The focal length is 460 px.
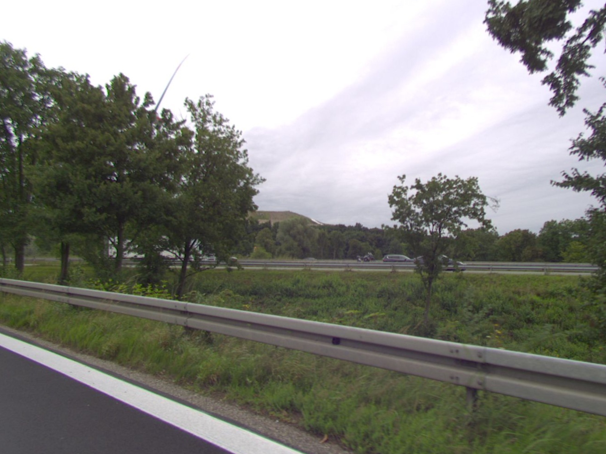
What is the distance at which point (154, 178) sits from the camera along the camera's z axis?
17.5 meters

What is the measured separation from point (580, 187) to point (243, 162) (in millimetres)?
16332

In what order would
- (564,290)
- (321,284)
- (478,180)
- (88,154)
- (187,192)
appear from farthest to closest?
(321,284)
(564,290)
(478,180)
(187,192)
(88,154)

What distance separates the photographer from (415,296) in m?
33.0

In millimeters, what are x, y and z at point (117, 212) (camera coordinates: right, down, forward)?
(-6401, -475, 16588)

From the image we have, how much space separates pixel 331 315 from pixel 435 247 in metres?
9.40

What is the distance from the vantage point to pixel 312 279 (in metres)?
39.7

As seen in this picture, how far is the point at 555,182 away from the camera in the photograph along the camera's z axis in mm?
9295

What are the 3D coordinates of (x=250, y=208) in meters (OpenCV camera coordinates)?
(-2.76, -0.96, 24.75)

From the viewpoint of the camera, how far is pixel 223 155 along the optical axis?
2223 centimetres

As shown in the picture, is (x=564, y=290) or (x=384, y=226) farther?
(x=564, y=290)

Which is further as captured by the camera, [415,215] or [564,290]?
[564,290]

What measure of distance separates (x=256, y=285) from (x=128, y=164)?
23472 mm

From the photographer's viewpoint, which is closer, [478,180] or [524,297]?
[478,180]

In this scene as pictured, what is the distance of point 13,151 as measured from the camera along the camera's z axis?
82.2 ft

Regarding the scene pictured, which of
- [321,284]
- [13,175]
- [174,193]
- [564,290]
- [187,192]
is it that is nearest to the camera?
[174,193]

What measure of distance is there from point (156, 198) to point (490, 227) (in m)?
20.3

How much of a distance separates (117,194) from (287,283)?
2450 centimetres

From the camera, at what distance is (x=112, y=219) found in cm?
1658

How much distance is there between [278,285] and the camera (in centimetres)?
3874

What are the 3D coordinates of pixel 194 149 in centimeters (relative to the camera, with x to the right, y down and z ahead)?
(-494, -346, 2175)

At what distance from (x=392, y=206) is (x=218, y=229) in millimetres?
11296

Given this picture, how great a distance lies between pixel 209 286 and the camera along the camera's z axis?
40.5 m
